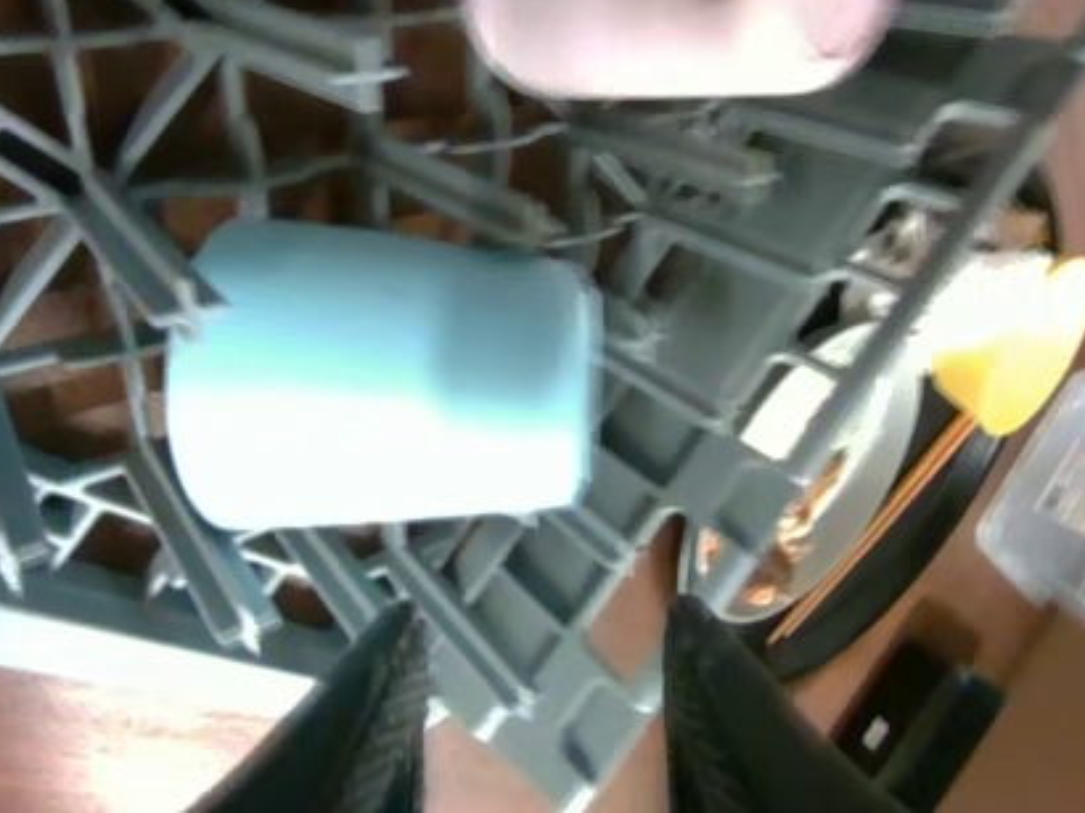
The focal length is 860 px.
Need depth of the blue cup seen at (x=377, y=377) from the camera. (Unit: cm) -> Roughly 17.6 cm.
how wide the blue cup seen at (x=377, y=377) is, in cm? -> Close to 8.9 cm.
